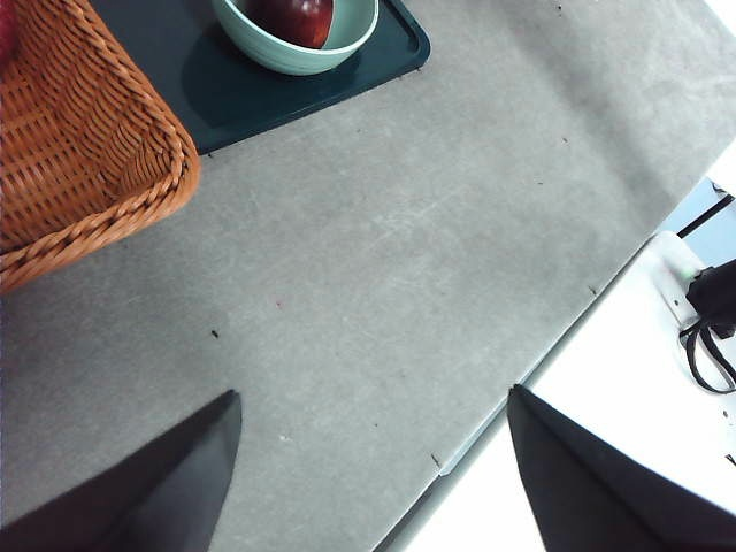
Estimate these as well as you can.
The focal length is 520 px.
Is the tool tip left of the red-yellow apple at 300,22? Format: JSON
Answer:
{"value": false}
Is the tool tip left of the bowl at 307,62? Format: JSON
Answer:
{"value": false}
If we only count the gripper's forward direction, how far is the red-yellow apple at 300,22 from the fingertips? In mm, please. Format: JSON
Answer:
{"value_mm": 291}
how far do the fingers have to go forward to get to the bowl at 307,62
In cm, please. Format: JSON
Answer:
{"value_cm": 27.6}
